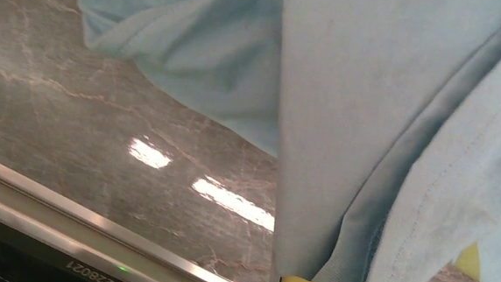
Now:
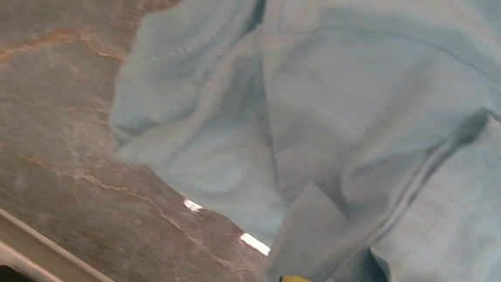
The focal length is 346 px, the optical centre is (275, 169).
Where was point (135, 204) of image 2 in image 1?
[115, 116]
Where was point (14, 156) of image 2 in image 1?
out of view
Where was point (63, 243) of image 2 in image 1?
[20, 168]
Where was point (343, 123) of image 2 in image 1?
[371, 15]
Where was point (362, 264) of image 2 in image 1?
[380, 174]
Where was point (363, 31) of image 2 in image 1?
out of view
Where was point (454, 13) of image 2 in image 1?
out of view
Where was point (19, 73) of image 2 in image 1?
out of view
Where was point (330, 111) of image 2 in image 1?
[358, 0]
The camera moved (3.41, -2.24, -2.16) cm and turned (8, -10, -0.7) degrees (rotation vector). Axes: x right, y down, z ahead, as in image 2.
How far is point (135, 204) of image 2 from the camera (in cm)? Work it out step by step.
Same point in image 1: (115, 116)
Lens distortion: small
Without the rotation = (115, 116) rotated by (-8, 10, 0.7) degrees = (185, 165)
Shift in x = 185 - 135 = 50 px
Pixels from centre = 185 - 275 = -90 px
Depth = (focal length · move right - pixels from centre · move ahead) / shift = (346 · 3.41 - (-90) · (-2.16)) / 50 = (1179.86 - 194.4) / 50 = 985.46 / 50 = 19.7 cm
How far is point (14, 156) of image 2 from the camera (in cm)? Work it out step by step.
Same point in image 1: out of view, so can't triangulate
Depth by eye ≈ 20.4 cm
